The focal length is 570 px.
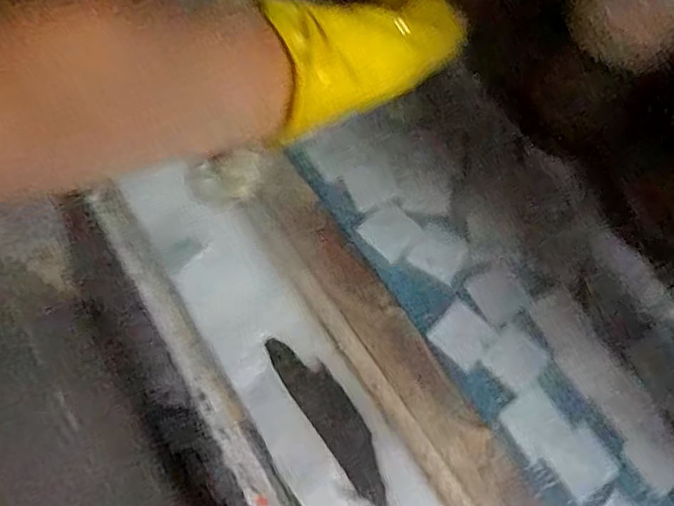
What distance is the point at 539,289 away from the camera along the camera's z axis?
1.712 feet

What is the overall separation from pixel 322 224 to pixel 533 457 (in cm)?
27.7

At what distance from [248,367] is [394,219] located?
0.190 m

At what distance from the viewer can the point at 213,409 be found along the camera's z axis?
1.279ft

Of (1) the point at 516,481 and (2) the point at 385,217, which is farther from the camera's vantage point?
(2) the point at 385,217

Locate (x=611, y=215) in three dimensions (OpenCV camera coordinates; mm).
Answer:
(265, -36, 531)

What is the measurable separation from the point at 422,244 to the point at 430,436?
172 millimetres

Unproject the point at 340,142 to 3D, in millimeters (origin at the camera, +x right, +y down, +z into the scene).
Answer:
(5, -111, 577)

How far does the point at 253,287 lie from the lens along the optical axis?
1.783 feet

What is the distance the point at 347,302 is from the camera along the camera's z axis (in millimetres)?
527

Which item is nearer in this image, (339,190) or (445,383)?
(445,383)

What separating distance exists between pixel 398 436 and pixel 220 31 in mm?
349

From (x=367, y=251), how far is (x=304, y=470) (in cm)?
19.8

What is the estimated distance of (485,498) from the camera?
0.468 metres

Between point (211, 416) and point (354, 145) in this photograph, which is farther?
point (354, 145)

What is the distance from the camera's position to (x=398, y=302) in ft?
1.710

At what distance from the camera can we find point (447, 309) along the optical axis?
519 mm

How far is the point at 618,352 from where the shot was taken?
495mm

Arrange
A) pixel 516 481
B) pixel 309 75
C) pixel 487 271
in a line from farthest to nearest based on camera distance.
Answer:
1. pixel 487 271
2. pixel 516 481
3. pixel 309 75

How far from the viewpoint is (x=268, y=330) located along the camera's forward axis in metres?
0.534

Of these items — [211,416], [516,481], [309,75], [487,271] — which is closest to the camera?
[309,75]

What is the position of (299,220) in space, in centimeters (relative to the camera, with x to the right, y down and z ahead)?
(-3.5, -3.1, 55.5)

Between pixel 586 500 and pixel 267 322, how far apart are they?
12.16 inches
